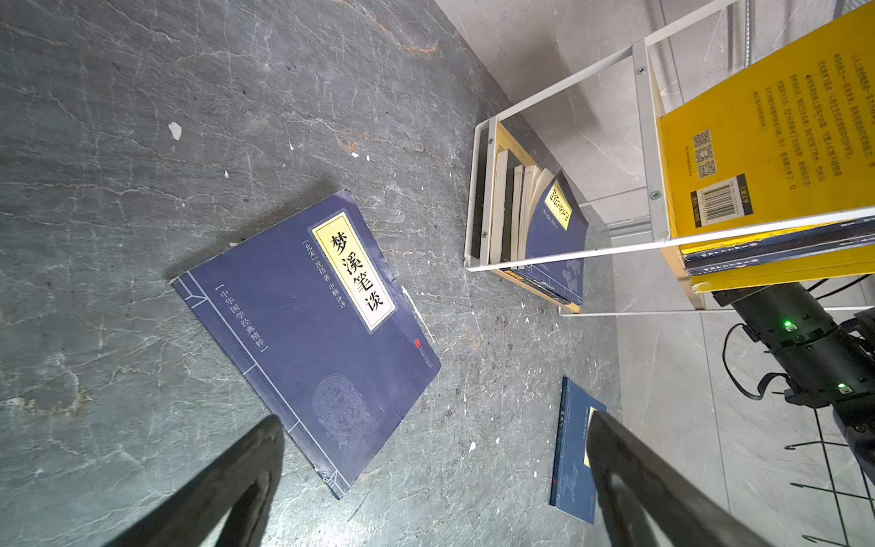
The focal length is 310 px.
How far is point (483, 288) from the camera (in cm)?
40.7
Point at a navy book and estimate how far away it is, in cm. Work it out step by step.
Pixel: (299, 302)
Edge pixels: (258, 234), (400, 420)
Size in the image = sqrt((400 - 258)^2 + (420 - 234)^2) = 234 px
True size ≈ 18.5 cm
Depth = focal length * true size / size in the image = 310 * 18.5 / 234 = 24.5 cm
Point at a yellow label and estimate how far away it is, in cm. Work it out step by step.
Pixel: (335, 236)
Edge pixels: (327, 220), (384, 319)
Size in the image = sqrt((384 - 327)^2 + (319 - 220)^2) = 114 px
True size ≈ 9.4 cm
Depth = focal length * true size / size in the image = 310 * 9.4 / 114 = 25.6 cm
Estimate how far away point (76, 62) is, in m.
0.165
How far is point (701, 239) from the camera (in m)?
0.235
